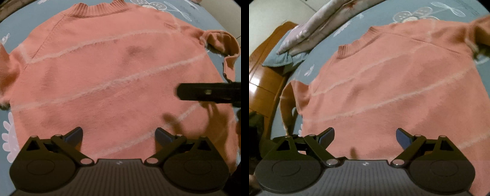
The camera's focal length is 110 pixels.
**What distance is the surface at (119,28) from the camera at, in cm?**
18.9

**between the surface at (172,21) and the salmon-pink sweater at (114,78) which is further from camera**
surface at (172,21)

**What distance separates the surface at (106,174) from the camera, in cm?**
4.9

